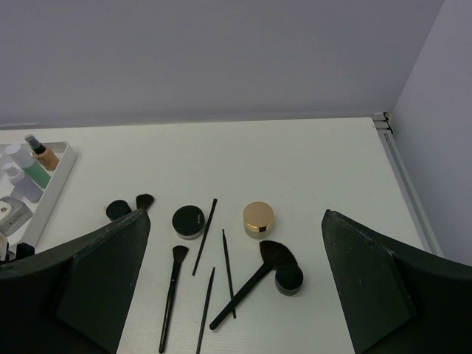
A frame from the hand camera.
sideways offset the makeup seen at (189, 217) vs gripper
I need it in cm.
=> Left by 8.6 centimetres.
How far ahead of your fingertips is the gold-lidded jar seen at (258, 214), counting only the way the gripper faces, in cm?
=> 21.1 centimetres.
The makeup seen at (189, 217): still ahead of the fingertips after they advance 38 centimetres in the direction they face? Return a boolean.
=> False
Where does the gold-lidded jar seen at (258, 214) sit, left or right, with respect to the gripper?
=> Right.
